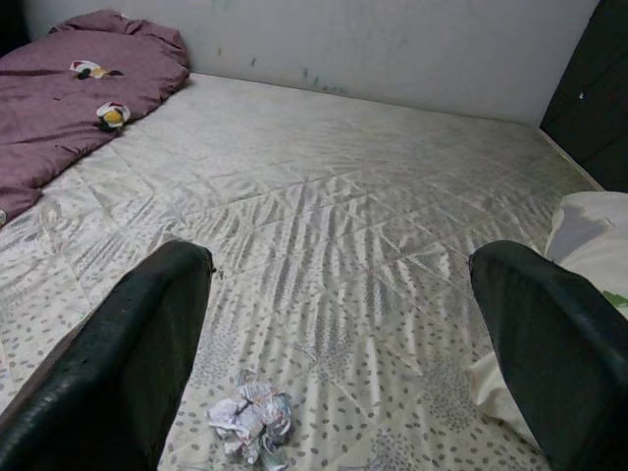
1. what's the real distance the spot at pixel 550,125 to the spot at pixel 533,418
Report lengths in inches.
57.5 in
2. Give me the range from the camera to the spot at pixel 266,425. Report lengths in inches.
15.9 in
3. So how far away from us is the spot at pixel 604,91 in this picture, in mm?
1079 mm
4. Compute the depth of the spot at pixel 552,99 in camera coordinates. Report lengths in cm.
129.8 cm
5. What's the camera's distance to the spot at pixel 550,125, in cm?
128.9 cm
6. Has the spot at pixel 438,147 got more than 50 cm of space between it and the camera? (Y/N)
Y
